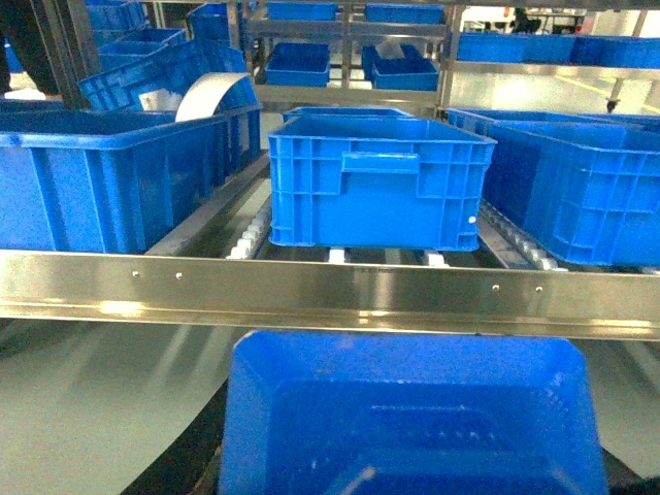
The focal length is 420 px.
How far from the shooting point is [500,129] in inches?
32.98

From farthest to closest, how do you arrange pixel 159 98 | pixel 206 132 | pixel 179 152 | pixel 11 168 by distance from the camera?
pixel 159 98 → pixel 206 132 → pixel 179 152 → pixel 11 168

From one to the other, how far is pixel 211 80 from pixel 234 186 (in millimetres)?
230

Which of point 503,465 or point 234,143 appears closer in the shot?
point 503,465

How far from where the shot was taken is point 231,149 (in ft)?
3.41

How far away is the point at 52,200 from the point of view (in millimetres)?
509

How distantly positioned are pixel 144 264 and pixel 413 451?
0.54m

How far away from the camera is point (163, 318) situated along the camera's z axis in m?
0.57

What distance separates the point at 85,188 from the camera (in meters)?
0.50

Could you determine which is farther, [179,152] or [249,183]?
[249,183]

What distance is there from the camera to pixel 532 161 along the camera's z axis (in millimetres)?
693

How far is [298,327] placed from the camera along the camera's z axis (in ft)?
1.81

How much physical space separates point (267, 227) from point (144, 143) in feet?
0.85

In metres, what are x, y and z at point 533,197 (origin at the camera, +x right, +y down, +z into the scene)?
(0.322, -0.101, 0.687)

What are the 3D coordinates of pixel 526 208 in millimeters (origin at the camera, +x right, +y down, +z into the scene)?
(321, -85, 713)

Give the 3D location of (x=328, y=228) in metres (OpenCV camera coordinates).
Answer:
(-0.016, -0.044, 0.618)

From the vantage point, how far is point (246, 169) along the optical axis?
3.611 feet

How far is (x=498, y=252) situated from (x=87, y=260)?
55.3cm

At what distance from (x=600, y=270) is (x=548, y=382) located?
25.45 inches

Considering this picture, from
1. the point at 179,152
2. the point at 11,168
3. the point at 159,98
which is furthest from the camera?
the point at 159,98

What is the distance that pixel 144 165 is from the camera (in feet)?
1.84

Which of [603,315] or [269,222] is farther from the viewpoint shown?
[269,222]

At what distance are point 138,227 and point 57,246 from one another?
100 mm
